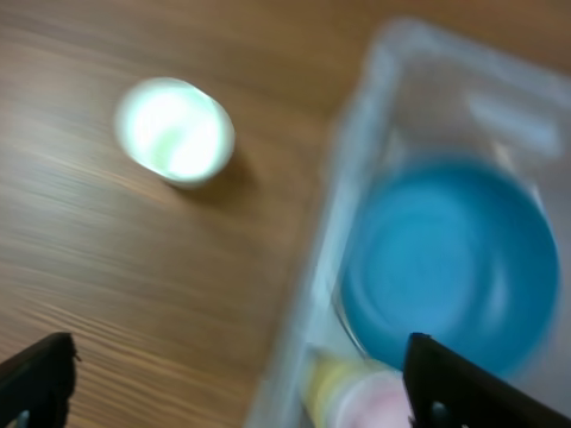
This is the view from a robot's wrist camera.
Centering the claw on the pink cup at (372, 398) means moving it 82 mm right and 139 mm down.
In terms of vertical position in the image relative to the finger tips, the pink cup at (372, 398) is further down.
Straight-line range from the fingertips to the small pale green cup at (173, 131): 240 mm.
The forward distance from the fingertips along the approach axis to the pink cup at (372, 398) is 96 mm.
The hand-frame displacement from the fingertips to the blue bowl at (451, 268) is 203 mm right, 139 mm down and 244 mm forward.
